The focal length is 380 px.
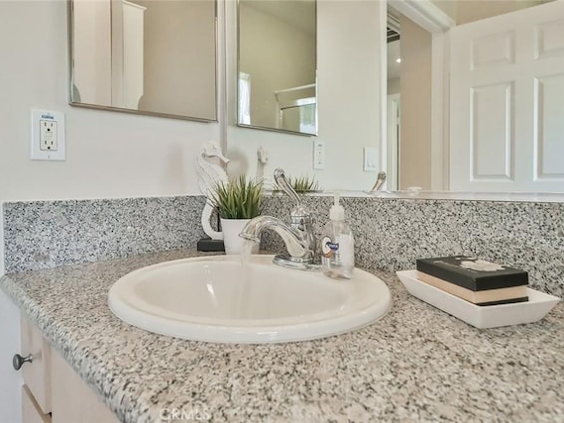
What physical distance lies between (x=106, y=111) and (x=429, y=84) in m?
0.82

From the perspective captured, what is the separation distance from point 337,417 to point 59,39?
106 cm

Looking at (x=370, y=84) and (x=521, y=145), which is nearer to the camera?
(x=521, y=145)

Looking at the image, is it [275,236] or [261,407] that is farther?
[275,236]

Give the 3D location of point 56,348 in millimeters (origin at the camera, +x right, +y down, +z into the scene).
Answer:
(-310, 188, 520)

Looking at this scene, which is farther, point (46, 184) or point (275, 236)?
point (275, 236)

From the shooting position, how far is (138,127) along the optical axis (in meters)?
1.09

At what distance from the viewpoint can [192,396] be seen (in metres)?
0.34

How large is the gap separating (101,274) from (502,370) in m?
0.78

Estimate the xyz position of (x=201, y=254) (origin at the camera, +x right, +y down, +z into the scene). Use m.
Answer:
(-0.23, 0.12, 1.08)

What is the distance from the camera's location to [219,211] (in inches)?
42.9

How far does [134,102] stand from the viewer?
1.07 metres

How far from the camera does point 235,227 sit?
103cm

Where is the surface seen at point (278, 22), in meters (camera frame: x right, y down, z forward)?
(-0.01, -0.67, 1.32)

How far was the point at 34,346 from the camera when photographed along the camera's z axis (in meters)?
0.74

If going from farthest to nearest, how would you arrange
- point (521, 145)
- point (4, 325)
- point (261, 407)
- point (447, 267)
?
point (4, 325)
point (521, 145)
point (447, 267)
point (261, 407)

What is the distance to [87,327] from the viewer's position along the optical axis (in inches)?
20.4

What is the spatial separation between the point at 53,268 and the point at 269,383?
768mm

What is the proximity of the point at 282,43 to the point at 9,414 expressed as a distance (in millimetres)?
1304

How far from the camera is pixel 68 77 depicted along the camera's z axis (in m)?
0.95

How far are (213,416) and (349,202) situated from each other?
650 millimetres

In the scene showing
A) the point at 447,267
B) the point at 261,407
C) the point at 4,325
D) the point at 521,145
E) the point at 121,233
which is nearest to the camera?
the point at 261,407

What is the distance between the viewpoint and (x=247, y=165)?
1309 millimetres
